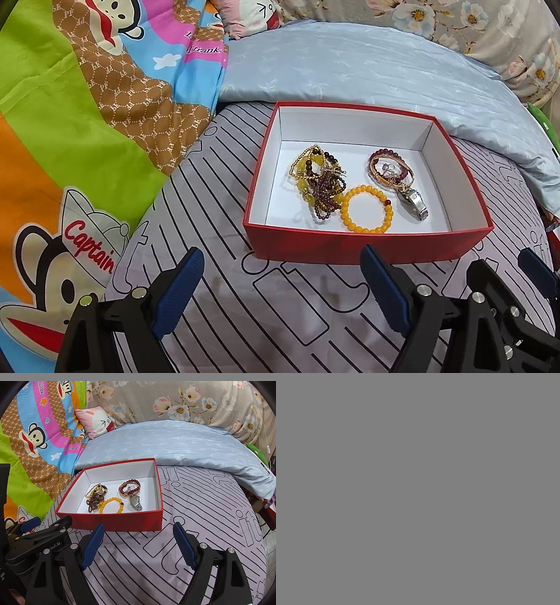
At what distance from the camera does the silver watch at (136,503) appear? It's about 239mm away.
What's the difference between how far the surface at (190,438) is and how far the surface at (203,520) is from the camera? About 300mm further away.
Determine whether the surface at (113,423) is positioned farther from the camera than the surface at (138,457). yes
camera-to-surface at (117,443) minus camera-to-surface at (117,479)? That's about 183mm.
